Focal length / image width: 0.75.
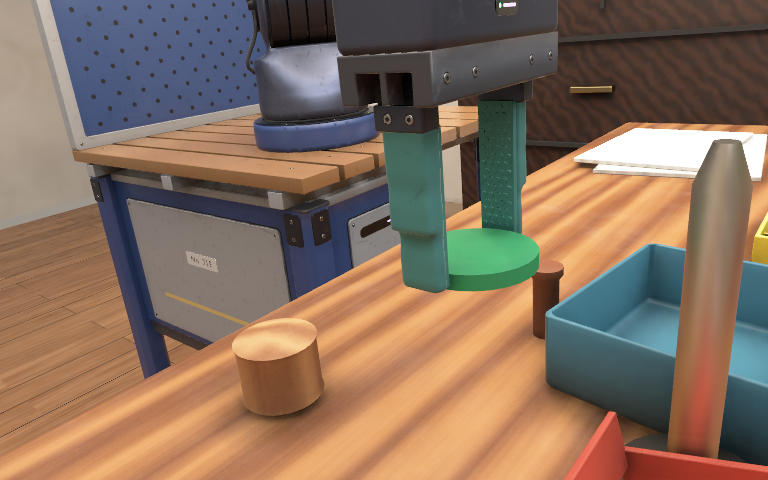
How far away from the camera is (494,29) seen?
23.5 centimetres

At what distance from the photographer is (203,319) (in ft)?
3.362

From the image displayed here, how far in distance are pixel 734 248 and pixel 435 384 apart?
8.84 inches

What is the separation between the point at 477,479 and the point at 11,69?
180.97 inches

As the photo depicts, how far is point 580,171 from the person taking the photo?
3.008 ft

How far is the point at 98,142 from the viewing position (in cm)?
108.4

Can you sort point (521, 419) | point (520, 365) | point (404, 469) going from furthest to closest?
point (520, 365)
point (521, 419)
point (404, 469)

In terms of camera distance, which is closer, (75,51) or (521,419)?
(521,419)

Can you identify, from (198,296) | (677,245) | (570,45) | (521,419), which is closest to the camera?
(521,419)

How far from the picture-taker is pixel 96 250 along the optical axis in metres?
3.195

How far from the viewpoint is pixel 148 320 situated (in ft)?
3.853

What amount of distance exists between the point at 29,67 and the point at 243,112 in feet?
11.560

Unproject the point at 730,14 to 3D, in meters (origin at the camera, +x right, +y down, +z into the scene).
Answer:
(0.833, -0.542, 1.392)

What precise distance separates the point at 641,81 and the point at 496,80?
151.4 cm

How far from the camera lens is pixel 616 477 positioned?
0.274m

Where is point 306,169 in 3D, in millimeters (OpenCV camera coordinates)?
(-99, -90, 738)

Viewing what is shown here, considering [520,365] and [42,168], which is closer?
[520,365]

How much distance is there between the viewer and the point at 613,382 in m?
0.352

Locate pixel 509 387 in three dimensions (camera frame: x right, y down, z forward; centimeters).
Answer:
(8.6, 10.1, 39.7)

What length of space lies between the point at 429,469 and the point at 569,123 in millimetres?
1565

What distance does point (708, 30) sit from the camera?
141.7cm

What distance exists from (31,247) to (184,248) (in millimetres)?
2916

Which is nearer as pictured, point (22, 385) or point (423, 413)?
point (423, 413)
